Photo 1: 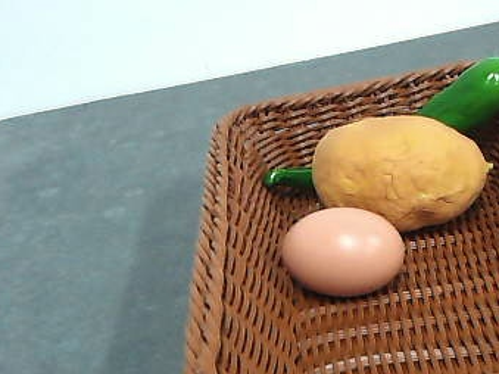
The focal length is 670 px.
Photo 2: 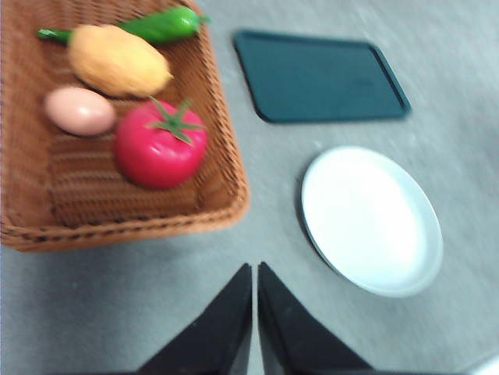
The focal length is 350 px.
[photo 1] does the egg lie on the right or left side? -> Right.
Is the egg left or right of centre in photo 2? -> Left.
